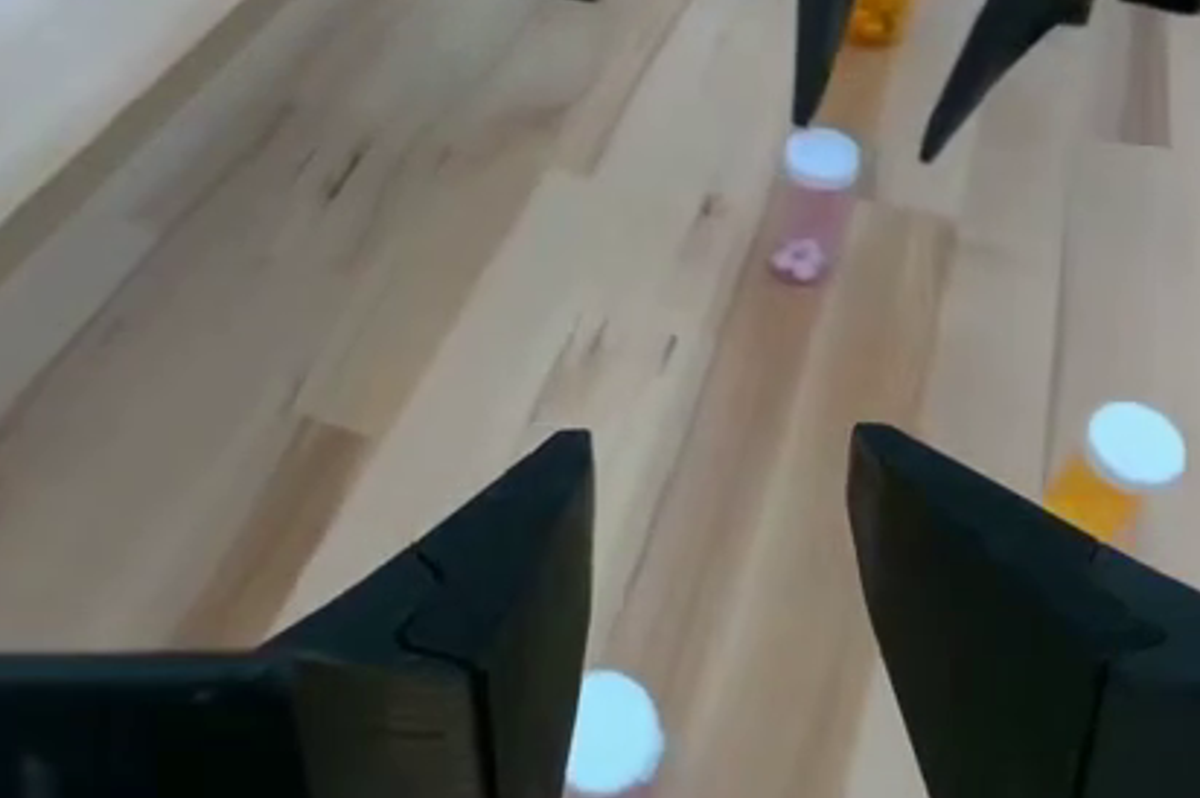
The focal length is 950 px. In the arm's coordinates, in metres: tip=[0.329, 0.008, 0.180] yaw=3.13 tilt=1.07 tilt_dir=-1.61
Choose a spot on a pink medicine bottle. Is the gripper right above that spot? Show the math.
Pink medicine bottle: at (819, 149)
Where the gripper would land: (655, 778)
Gap right in the image: about 0.062 m
Gap up in the image: about 0.206 m
Image right, in the arm's axes = (cos(yaw), sin(yaw)) = (cos(3.13), sin(3.13)) = (-1.000, 0.012)
Image up, in the arm's axes = (-sin(yaw), cos(yaw)) = (-0.012, -1.000)
Move = gap right * image right + gap up * image up = 0.062 * (-1.000, 0.012) + 0.206 * (-0.012, -1.000) = (-0.064, -0.205) m
Goal = tip + move = (0.329, 0.008) + (-0.064, -0.205) = (0.265, -0.197) m
Length of the move = sqrt((-0.064)^2 + (-0.205)^2) = 0.215 m
Lined up (within 0.02 m)? 0.215 >= 0.02, so no
